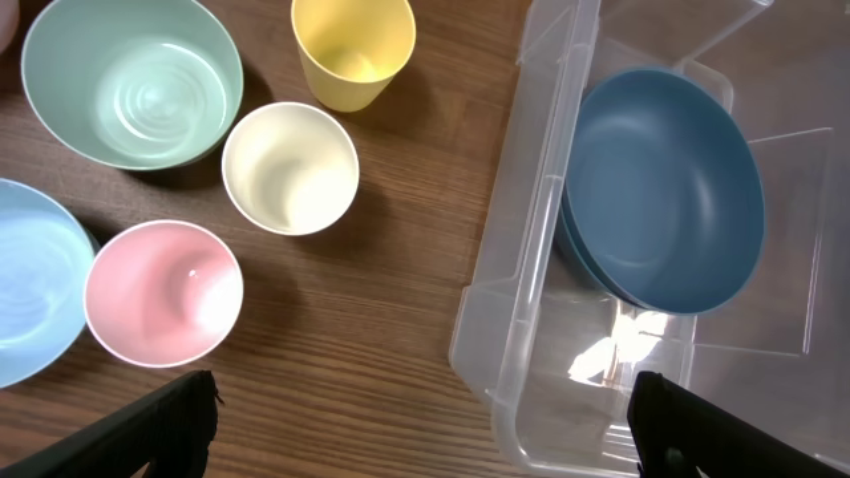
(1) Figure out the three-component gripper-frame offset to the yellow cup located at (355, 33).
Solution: left by 0.054 m, up by 0.070 m and forward by 0.291 m
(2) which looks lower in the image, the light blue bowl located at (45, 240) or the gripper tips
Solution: the gripper tips
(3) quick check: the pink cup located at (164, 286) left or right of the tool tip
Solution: left
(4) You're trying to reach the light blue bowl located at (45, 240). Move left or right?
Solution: left
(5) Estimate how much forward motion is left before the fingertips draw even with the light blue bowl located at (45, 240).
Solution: 0.182 m
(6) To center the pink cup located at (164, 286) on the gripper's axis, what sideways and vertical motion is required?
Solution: left by 0.180 m and down by 0.085 m
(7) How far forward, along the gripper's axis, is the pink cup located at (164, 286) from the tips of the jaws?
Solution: 0.178 m
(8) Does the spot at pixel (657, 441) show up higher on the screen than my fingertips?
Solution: no
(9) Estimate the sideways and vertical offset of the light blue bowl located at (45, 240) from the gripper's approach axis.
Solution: left by 0.253 m and down by 0.053 m
